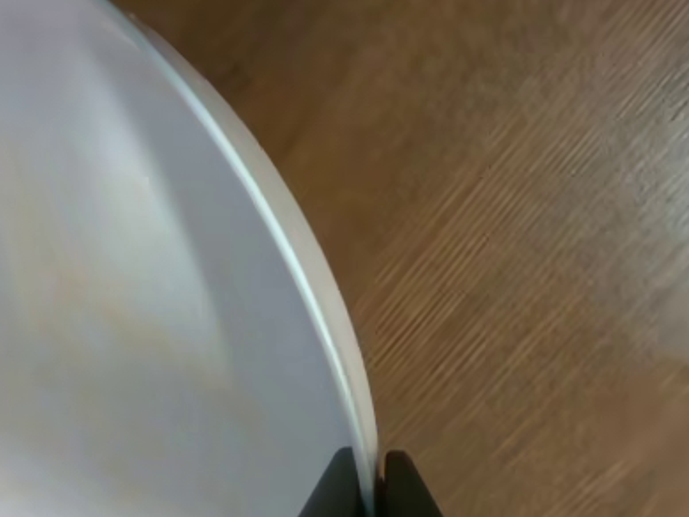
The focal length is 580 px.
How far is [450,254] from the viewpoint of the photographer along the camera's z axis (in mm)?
201

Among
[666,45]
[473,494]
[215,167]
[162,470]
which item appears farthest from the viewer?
[473,494]

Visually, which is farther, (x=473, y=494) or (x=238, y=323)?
(x=473, y=494)

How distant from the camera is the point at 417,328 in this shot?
206mm

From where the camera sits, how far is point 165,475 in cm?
14.1

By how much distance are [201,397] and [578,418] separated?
5.62 inches

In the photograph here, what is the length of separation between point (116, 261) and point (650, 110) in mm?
170

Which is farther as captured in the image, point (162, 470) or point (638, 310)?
point (638, 310)

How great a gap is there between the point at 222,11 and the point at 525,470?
19.6 cm

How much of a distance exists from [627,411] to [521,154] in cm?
10.2

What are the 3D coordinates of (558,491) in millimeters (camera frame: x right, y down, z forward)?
(82, 88, 213)

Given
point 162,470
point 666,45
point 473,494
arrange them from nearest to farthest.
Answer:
point 162,470 → point 666,45 → point 473,494

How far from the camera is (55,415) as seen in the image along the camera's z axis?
0.150 meters

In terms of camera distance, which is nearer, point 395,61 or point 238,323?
point 238,323

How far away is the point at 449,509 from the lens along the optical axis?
0.219m

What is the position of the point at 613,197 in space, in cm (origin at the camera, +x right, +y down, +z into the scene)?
(9.3, -2.1, 19.3)

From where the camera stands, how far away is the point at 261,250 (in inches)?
4.58

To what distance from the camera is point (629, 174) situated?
0.190 meters

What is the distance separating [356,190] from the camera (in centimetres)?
20.0

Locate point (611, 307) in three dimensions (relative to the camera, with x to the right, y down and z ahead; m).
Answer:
(0.095, 0.017, 0.198)

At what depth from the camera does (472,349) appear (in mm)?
206

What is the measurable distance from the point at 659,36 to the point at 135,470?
203 mm

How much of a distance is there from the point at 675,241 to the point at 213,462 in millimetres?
165
